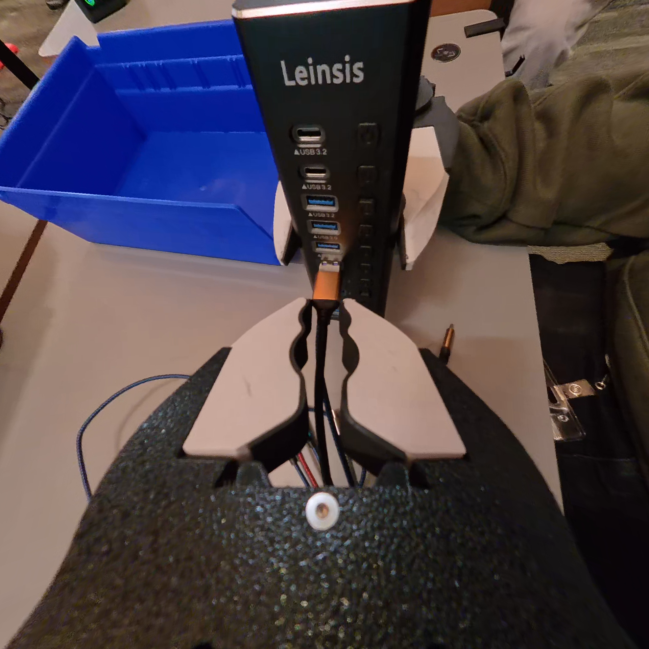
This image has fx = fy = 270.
**Nearer to camera: the tall black USB hub seen at (337,140), or the orange USB plug seen at (327,284)?**
The tall black USB hub is closest.

**Say the depth of the blue bin seen at (123,158). A rough figure will do.**
About 0.37 m from the camera.

**How far does the tall black USB hub seen at (337,140) sit from the orange USB plug seen at (327,284)? A rough figure will do.**
Looks like 0.06 m.

**Okay, the green sleeve seen at (544,168) versus pixel (105,379): which one's closer to the camera?**
The closer one is the green sleeve seen at (544,168).

